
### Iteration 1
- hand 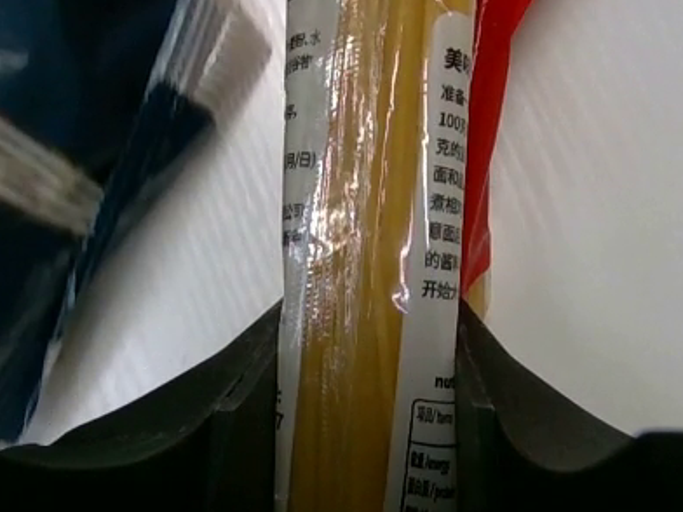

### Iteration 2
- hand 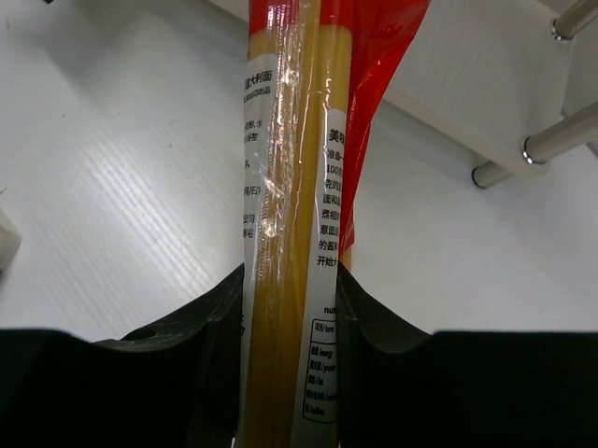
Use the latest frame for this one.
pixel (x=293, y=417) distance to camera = 10 cm
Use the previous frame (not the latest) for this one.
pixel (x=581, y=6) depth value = 17 cm
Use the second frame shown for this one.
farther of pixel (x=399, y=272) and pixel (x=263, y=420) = pixel (x=399, y=272)
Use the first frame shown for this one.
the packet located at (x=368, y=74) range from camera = 11 cm
